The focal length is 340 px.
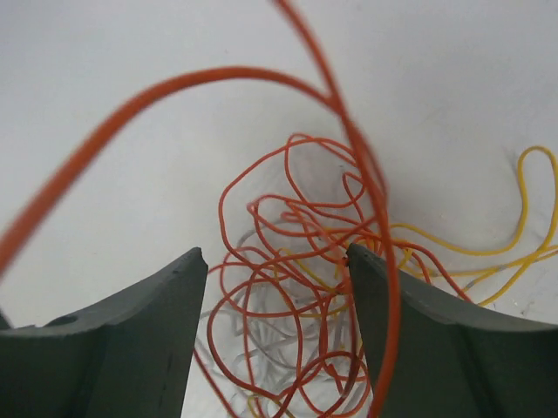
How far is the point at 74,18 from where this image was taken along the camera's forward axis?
9.62 inches

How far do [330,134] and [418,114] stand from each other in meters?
0.05

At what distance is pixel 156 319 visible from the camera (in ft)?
0.29

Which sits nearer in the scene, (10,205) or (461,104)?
(461,104)

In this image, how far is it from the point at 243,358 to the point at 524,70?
21.5 centimetres

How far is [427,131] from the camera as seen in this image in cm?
18.1

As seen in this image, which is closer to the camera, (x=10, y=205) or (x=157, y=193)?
(x=157, y=193)

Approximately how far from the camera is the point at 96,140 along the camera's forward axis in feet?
0.76

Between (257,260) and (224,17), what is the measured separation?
6.13 inches

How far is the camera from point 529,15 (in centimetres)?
17.5

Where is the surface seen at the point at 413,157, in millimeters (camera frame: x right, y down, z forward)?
(72, -30, 182)

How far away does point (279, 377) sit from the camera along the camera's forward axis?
0.615ft

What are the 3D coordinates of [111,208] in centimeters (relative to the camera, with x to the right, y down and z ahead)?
(-11.1, -0.3, 22.3)

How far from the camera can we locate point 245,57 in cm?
21.0

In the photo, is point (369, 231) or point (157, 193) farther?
point (157, 193)

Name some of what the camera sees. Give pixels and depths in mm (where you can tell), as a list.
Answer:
- bench [104,51]: 236 mm
- long orange strand [219,75]
- cables [291,279]

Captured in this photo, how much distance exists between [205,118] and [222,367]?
0.491 ft

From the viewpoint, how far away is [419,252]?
0.579 ft
